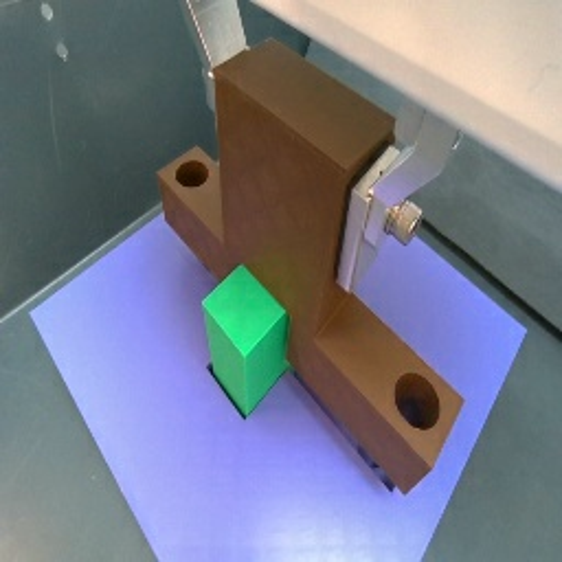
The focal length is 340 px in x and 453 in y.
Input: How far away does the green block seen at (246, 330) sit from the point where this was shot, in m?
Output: 0.154 meters
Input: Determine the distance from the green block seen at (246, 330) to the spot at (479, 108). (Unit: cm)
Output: 11.1 centimeters
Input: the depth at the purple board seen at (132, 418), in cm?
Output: 18.5 centimeters
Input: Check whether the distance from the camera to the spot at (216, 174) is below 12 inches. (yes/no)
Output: yes
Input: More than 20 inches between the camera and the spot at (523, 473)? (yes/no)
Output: no
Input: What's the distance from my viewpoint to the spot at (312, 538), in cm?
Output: 16.4 centimeters
